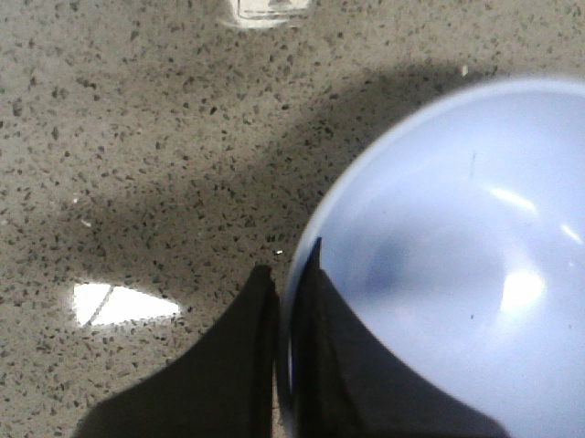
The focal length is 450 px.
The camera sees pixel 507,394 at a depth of 16.2 centimeters.
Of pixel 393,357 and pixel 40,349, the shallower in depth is pixel 393,357.
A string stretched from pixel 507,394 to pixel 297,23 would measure 15.3 centimeters.
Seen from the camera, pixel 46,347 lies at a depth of 15.4 centimeters.
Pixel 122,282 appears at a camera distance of 15.6 centimeters.
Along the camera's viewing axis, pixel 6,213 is 15.0 centimeters out.
